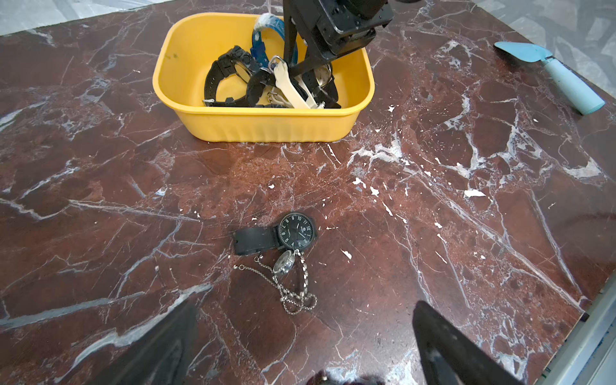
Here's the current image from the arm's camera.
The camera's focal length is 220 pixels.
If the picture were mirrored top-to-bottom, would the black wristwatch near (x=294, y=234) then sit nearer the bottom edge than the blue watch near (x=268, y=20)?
no
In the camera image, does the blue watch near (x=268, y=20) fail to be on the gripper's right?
yes
